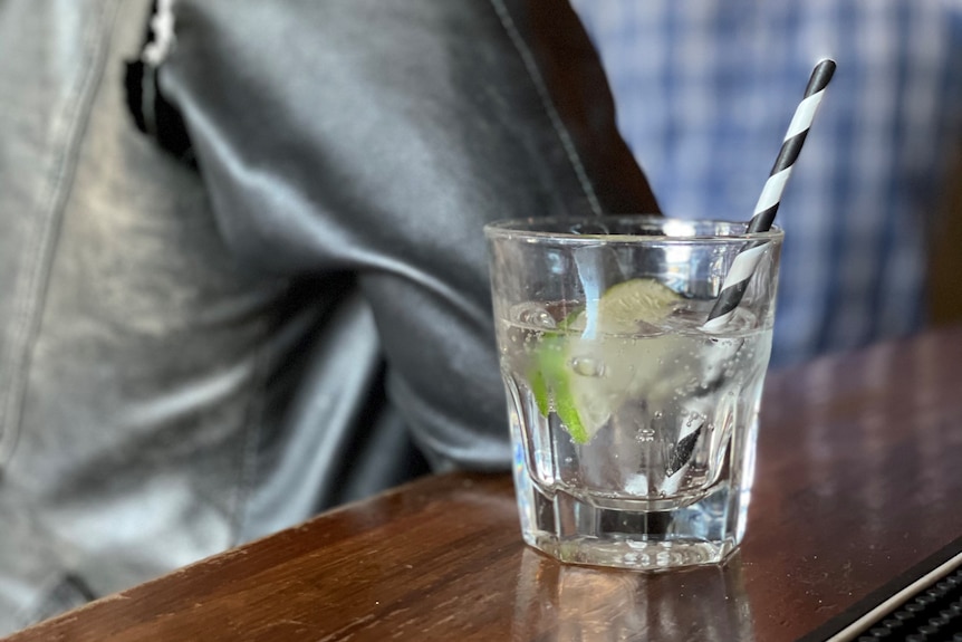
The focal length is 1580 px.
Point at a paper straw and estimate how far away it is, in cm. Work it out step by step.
Position in the image: (770, 197)
Edges: (710, 331), (826, 58)
Size in pixels = sqrt((826 - 710)^2 + (331 - 58)^2) = 297 px
True size: about 8.2 cm
Distance = focal length * true size / size in pixels = 1580 * 8.2 / 297 = 43.6 cm
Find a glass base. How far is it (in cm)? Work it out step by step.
Position in the image: (631, 529)
Edges: (521, 525), (742, 534)
Size in pixels = sqrt((742 - 521)^2 + (534 - 525)^2) = 221 px
True size: about 6.2 cm
Distance = focal length * true size / size in pixels = 1580 * 6.2 / 221 = 44.3 cm
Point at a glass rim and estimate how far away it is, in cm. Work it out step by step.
Position in the image: (569, 237)
Edges: (484, 228), (783, 232)
Size in pixels = sqrt((783 - 484)^2 + (232 - 228)^2) = 299 px
True size: about 8.6 cm
Distance = focal length * true size / size in pixels = 1580 * 8.6 / 299 = 45.4 cm
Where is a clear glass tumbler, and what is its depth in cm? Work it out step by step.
Position in the image: (632, 383)
Edges: (618, 219), (645, 567)
Size in pixels = sqrt((645 - 618)^2 + (567 - 219)^2) = 349 px
True size: about 9.7 cm
Distance = focal length * true size / size in pixels = 1580 * 9.7 / 349 = 43.9 cm
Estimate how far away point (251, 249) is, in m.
0.556
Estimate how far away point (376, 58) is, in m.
0.530
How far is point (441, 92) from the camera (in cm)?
52.4
